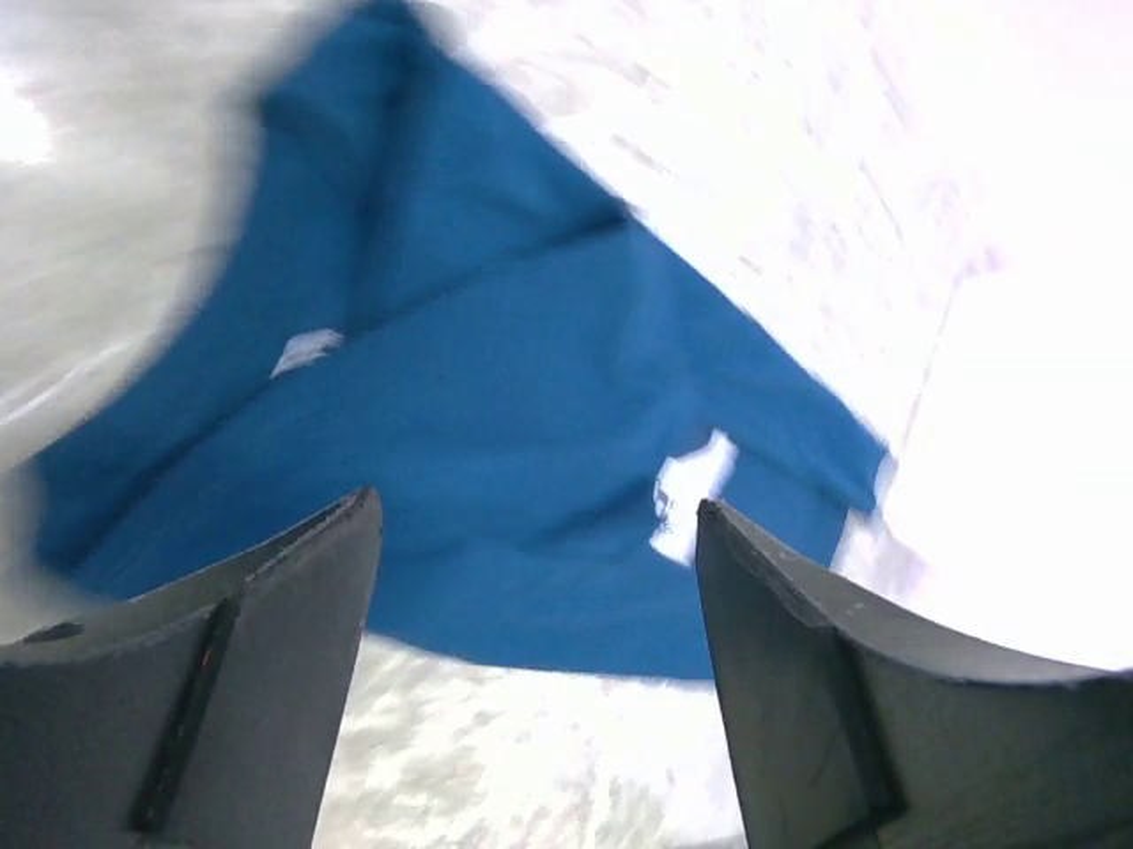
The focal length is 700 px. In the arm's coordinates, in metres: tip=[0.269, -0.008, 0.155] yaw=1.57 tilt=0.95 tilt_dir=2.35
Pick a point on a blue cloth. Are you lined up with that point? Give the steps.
Blue cloth: pixel (533, 352)
Where the gripper would land if lowered vertically: (288, 406)
Error right in the picture ≈ 0.118 m
Error up in the picture ≈ 0.005 m
Picture right, in the arm's axes = (cos(yaw), sin(yaw)) = (cos(1.57), sin(1.57)) = (0.001, 1.000)
Picture up, in the arm's axes = (-sin(yaw), cos(yaw)) = (-1.000, 0.001)
Move = error right × picture right + error up × picture up = 0.118 × (0.001, 1.000) + 0.005 × (-1.000, 0.001) = (-0.005, 0.118) m
Goal = tip + move = (0.269, -0.008) + (-0.005, 0.118) = (0.264, 0.110) m
Length of the move = √((-0.005)² + 0.118²) = 0.118 m
Lined up (within 0.02 m)? 0.118 ≥ 0.02, so no
